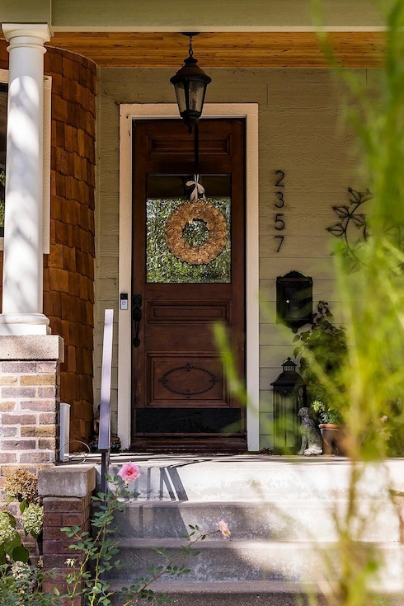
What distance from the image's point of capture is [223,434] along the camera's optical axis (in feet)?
19.5

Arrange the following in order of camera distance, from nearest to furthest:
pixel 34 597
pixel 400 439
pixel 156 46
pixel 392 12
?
pixel 392 12 → pixel 34 597 → pixel 400 439 → pixel 156 46

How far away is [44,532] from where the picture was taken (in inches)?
139

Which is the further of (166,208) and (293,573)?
(166,208)

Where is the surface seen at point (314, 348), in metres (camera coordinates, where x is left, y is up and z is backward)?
(-0.75, -0.30, -5.71)

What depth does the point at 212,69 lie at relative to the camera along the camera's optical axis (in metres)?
6.18

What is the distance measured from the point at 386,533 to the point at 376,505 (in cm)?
316

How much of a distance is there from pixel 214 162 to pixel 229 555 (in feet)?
10.5

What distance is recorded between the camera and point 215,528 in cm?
393

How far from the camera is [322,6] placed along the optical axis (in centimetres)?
445

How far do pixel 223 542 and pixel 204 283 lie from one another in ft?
8.57

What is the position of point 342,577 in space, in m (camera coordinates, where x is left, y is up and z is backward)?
(-0.14, -0.27, -0.86)

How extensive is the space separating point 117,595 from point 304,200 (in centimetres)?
336

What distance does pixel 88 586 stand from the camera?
329 cm

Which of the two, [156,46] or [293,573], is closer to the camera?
[293,573]

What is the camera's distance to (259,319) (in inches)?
236

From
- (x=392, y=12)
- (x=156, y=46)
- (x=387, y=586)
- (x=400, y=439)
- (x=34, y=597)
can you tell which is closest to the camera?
(x=392, y=12)

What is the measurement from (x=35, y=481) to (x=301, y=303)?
2.61 metres

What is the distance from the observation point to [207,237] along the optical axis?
240 inches

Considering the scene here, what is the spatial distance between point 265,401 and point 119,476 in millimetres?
1990

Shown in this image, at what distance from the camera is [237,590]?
3.48 m

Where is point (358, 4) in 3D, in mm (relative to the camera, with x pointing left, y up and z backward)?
(-801, 1529, -4440)

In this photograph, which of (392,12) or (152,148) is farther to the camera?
(152,148)
